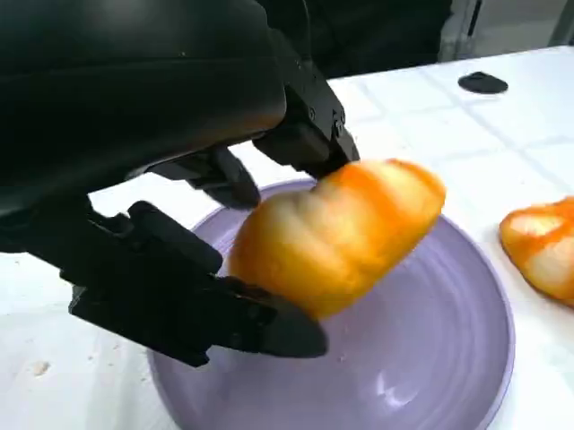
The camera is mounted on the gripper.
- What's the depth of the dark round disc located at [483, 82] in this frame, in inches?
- 17.2 inches
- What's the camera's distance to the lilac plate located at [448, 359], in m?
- 0.181 metres
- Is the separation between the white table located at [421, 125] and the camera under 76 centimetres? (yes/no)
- Yes
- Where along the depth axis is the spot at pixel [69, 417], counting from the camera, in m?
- 0.180 metres
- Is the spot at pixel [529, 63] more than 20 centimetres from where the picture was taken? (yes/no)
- Yes
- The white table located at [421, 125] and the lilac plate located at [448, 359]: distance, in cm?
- 26.5 centimetres
